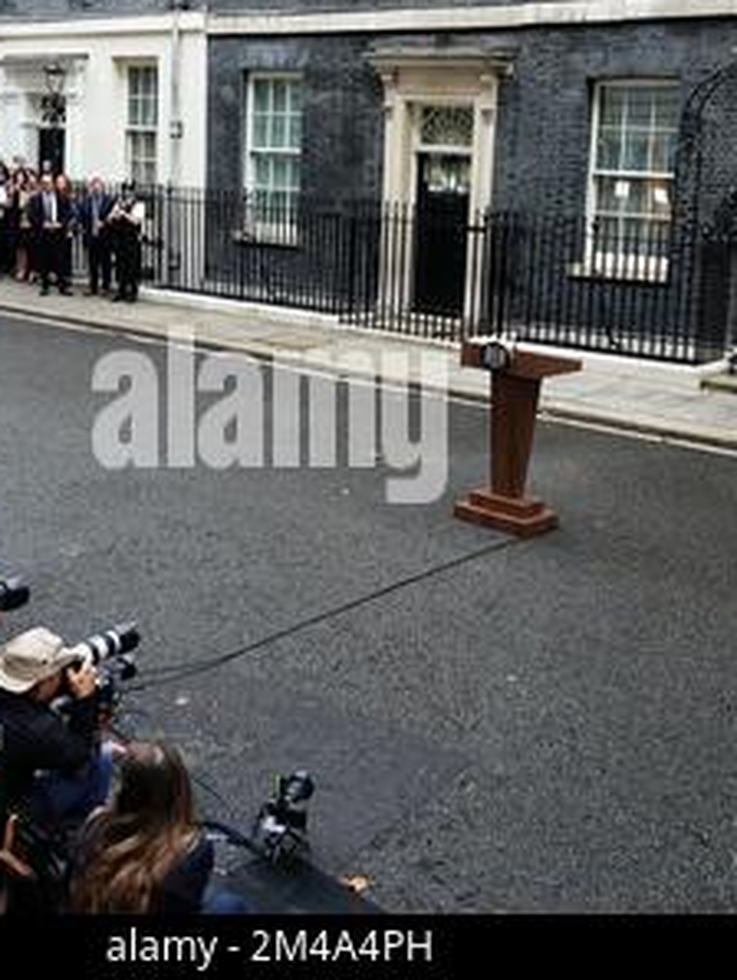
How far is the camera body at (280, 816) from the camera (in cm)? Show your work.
Endpoints: (288, 773), (279, 862)
True size ≈ 31.3 cm
Apparent size = sqrt((288 - 279)^2 + (862 - 773)^2) = 89 px
Focal length ≈ 1380 px
Depth = focal length * true size / apparent size = 1380 * 31.3 / 89 = 485.3 cm
